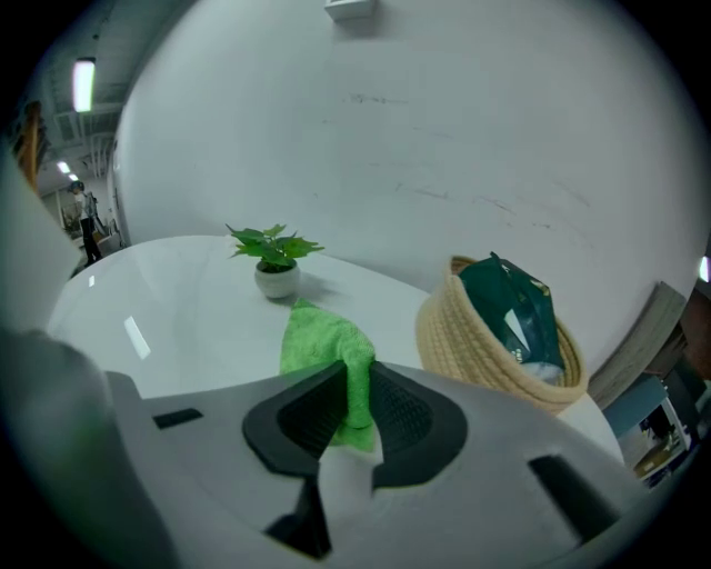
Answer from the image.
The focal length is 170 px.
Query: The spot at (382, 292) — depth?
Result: 0.268 m
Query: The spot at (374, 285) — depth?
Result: 0.285 m
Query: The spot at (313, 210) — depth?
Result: 0.322 m
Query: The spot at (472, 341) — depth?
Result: 0.102 m
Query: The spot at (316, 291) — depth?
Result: 0.247 m
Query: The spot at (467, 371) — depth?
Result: 0.103 m
